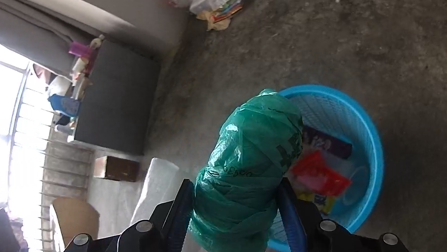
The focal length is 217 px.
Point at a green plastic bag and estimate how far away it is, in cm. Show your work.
Location: (251, 175)
Edges: (207, 161), (277, 186)
Span in the image = √((277 − 207)² + (186 − 161)²) = 74 px
Actual span ≈ 3.8 cm
Depth = focal length × actual span / span in the image = 217 × 3.8 / 74 = 11.1 cm
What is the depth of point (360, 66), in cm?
46.4
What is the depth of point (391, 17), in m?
0.415
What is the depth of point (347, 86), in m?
0.478
